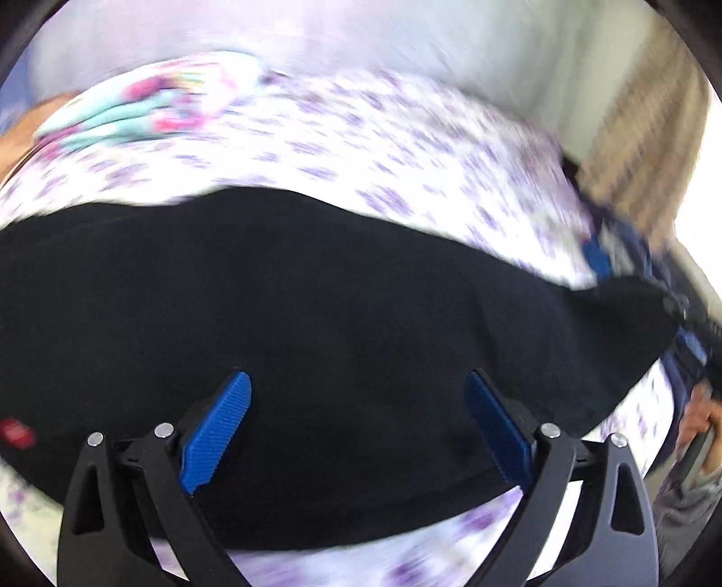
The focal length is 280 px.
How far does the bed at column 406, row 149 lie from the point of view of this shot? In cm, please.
roughly 49.8 cm

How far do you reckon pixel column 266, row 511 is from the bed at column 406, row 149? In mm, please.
roughly 582 mm

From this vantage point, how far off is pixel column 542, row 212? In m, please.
roughly 0.513 m

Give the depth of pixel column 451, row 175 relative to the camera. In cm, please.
roughly 45.3 cm

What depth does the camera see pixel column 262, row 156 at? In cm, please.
roughly 31.5 cm

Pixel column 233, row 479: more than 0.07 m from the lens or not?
yes

